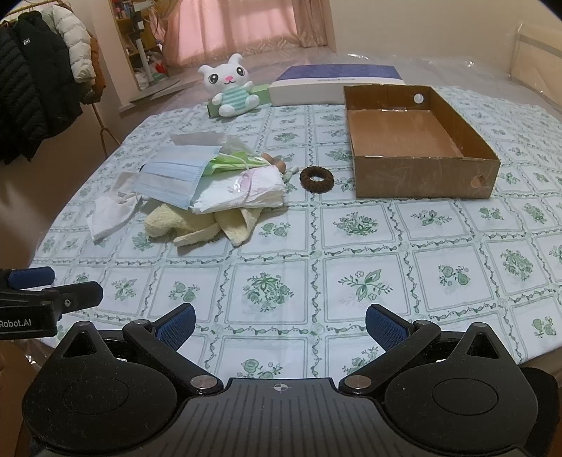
Prompt: How much distance separates the camera from the surface at (x=221, y=275) in cm?
Response: approx. 29.3cm

Prompt: How much distance separates the camera from the surface at (x=435, y=225) in cm?
Response: approx. 28.2cm

Prompt: How much distance separates the camera from the surface at (x=93, y=226) in cm?
Response: approx. 37.6cm

